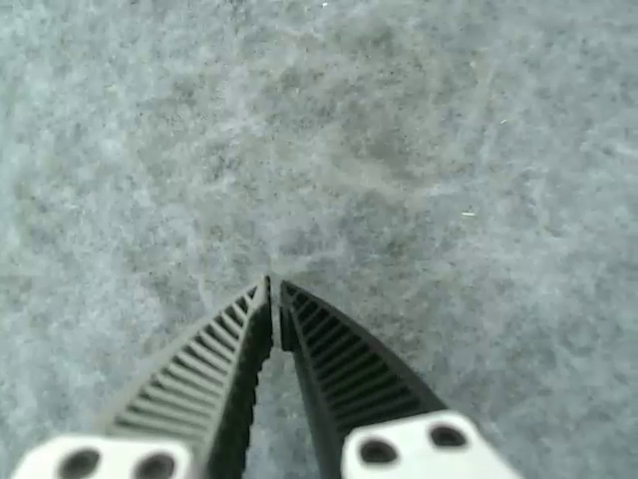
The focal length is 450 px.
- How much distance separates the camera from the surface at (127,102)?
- I'd say 17.5 cm.
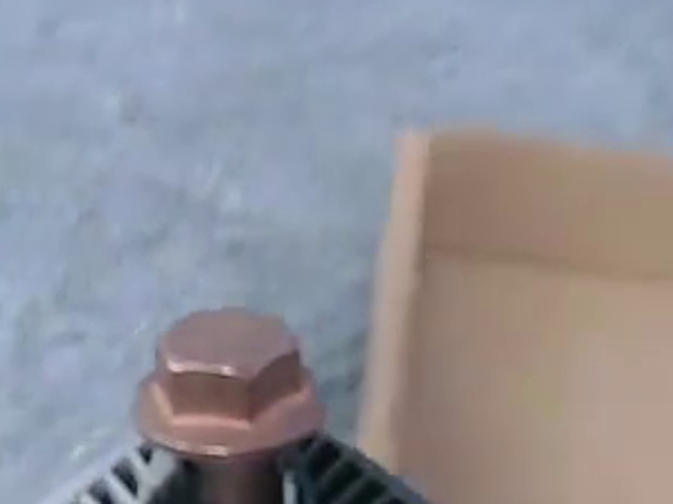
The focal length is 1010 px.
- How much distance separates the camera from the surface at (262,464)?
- I'd say 10.7 cm.
